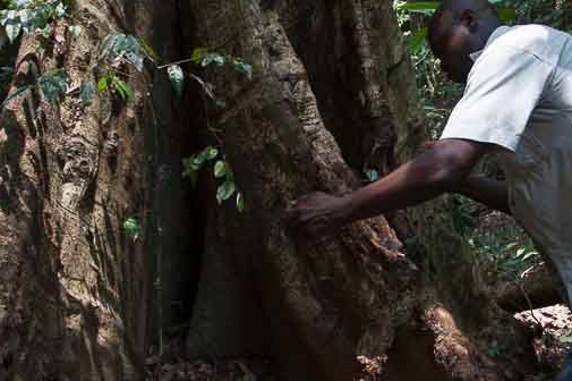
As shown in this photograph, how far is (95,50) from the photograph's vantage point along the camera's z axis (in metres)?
3.12

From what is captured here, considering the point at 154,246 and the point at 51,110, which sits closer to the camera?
the point at 51,110

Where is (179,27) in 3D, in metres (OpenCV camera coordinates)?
(-0.41, -0.64, 3.68)

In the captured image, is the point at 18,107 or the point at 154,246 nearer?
the point at 18,107

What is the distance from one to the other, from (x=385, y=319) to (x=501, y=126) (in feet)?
3.19

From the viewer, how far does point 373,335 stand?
331cm

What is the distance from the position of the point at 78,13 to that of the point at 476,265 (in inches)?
78.8

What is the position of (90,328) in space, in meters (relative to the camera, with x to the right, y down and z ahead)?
(-0.62, 0.44, 3.15)

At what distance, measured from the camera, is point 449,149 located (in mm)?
2628

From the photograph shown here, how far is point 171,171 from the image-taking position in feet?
12.8

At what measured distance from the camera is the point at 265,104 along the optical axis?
3434 millimetres

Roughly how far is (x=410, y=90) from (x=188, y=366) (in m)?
1.50

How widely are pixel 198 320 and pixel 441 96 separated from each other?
410 inches

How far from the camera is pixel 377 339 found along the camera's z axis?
10.8 ft

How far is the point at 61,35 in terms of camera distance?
306 cm

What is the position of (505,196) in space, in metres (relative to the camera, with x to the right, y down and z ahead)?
(0.80, 0.03, 3.34)

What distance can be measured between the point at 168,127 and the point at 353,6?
92 cm

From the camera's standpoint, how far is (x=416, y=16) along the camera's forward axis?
8.54 metres

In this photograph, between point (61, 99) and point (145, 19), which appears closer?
point (61, 99)

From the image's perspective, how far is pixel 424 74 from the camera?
1257 cm

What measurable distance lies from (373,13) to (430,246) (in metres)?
1.03
